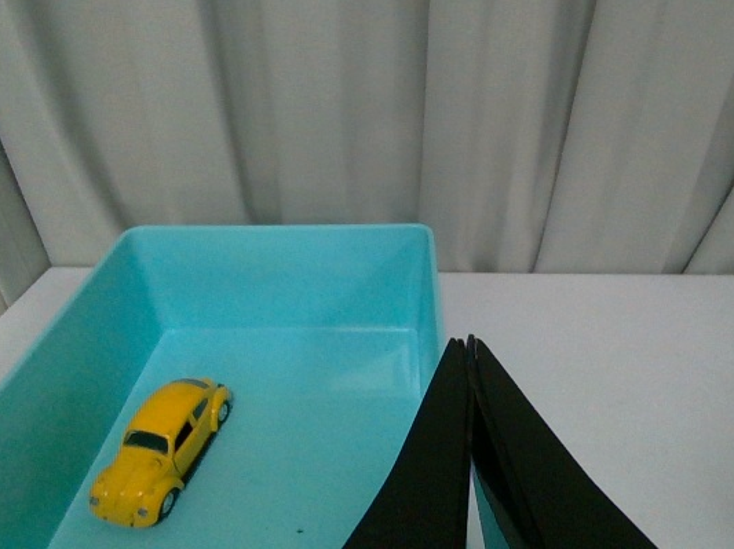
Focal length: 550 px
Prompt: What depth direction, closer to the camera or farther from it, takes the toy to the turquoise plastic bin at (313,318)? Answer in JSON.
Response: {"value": "farther"}

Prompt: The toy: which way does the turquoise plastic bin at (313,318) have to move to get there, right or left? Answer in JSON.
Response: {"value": "left"}

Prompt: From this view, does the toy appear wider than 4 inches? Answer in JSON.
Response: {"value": false}

